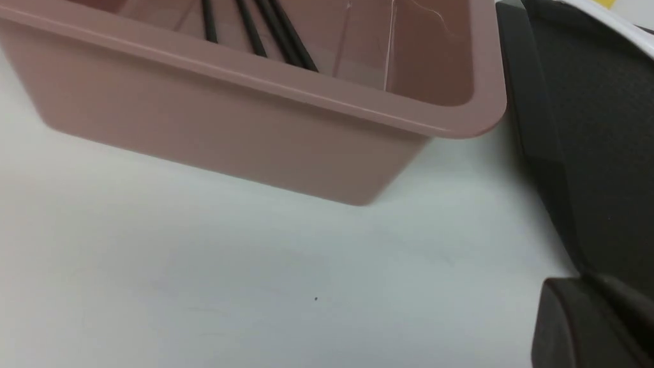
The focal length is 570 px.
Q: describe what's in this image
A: A pinkish-brown plastic bin with thin black strips inside sits on a white surface, with a black object along the right and part of a dark gripper in the bottom right corner.
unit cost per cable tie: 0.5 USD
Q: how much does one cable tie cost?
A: One cable tie costs 0.5 USD.
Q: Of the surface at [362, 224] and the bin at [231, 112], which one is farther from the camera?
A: The surface at [362, 224].
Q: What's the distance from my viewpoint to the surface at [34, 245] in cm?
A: 23.7 centimeters.
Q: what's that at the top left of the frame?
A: It's a pinkish-brown open plastic bin with some thin black sticks or strips in it.
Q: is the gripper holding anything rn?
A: Nothing that I can see
